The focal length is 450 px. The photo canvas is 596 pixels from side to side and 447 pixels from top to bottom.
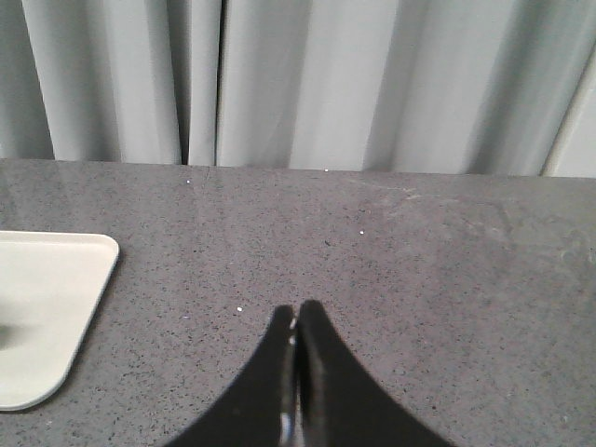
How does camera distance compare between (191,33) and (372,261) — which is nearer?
(372,261)

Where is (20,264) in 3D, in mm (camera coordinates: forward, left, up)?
(506, 309, -55)

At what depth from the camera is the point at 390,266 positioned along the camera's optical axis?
549mm

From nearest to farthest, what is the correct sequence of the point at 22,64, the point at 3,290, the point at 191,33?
the point at 3,290, the point at 191,33, the point at 22,64

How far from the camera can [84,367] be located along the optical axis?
40.7 centimetres

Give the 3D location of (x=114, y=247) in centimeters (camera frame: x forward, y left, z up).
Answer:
(52.9, 21.6, -3.9)

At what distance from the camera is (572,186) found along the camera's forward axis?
741 mm

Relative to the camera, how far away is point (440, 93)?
700 mm

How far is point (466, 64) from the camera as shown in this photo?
2.184ft

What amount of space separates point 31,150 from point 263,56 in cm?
40.2

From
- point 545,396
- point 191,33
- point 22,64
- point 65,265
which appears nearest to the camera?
point 545,396

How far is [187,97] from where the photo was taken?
676 millimetres

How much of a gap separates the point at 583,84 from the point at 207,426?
2.556 ft

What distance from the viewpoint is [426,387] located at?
413 mm

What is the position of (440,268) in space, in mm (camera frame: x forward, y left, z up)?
(552, -167, -66)

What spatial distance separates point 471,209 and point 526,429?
1.124 feet

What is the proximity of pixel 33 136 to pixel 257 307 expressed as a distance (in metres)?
0.495

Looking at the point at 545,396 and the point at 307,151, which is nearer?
the point at 545,396

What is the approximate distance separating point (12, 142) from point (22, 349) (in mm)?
418

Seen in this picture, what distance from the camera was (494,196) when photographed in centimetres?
70.3

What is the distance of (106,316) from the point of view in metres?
0.457

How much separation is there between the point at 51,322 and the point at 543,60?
723mm

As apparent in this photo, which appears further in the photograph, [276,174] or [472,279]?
[276,174]
